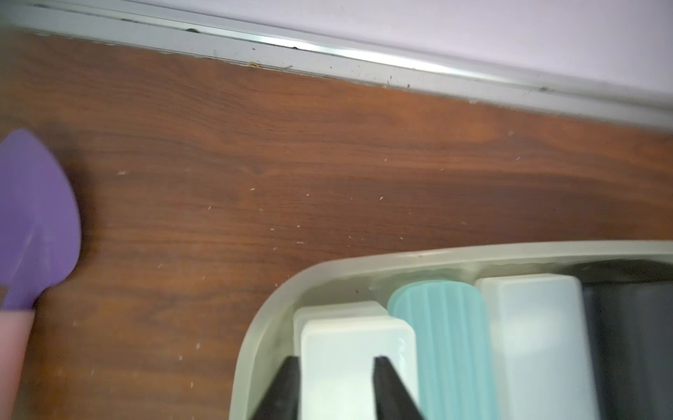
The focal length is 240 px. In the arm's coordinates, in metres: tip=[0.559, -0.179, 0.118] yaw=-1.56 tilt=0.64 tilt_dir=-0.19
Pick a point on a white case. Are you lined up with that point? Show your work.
White case: at (363, 338)
Going straight down, the gripper lands at: (324, 324)
Error right in the picture ≈ 0.024 m
Error up in the picture ≈ -0.009 m
Picture right, in the arm's axes = (cos(yaw), sin(yaw)) = (cos(-1.56), sin(-1.56)) = (0.011, -1.000)
Picture up, in the arm's axes = (-sin(yaw), cos(yaw)) = (1.000, 0.011)
Move = error right × picture right + error up × picture up = 0.024 × (0.011, -1.000) + (-0.009) × (1.000, 0.011) = (-0.009, -0.024) m
Goal = tip + move = (0.559, -0.179) + (-0.009, -0.024) = (0.550, -0.203) m
Distance to move = √((-0.009)² + (-0.024)²) = 0.026 m
Lined up (within 0.02 m)? 0.026 ≥ 0.02, so no
